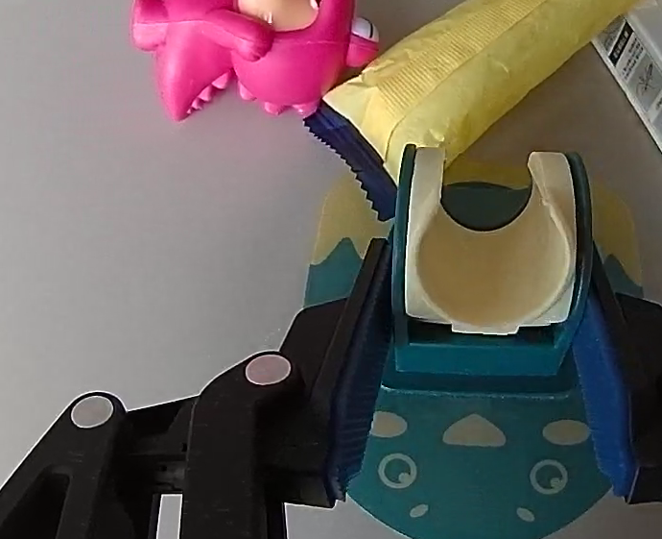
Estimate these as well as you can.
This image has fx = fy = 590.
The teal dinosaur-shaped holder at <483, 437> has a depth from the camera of 5 in.
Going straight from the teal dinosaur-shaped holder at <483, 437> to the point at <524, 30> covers 4 in.
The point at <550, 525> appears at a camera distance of 5 in.
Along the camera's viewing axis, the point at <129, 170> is 7 in out.
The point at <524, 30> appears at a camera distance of 6 in.
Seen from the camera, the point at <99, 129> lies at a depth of 7 in.
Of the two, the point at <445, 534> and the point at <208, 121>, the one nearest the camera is the point at <445, 534>.
